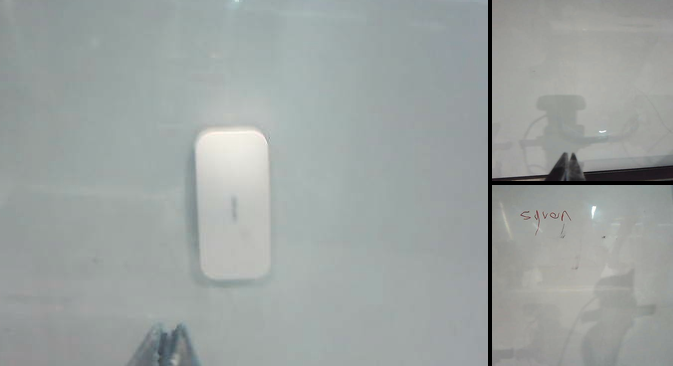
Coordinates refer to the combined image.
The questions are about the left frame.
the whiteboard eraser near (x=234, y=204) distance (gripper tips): 0.296 meters
